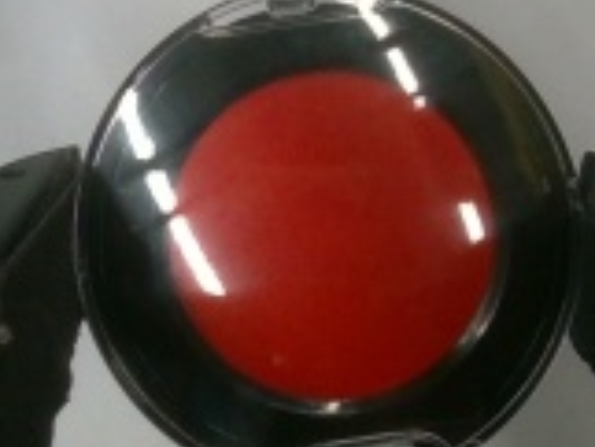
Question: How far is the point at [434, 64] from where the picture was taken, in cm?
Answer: 8.5

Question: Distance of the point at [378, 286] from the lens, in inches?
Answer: 3.3

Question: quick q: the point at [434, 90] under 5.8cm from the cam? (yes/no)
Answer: no

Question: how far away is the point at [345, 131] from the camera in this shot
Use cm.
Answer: 8.4

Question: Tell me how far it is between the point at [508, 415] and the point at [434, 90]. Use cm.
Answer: 3.4

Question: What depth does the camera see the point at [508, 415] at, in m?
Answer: 0.085

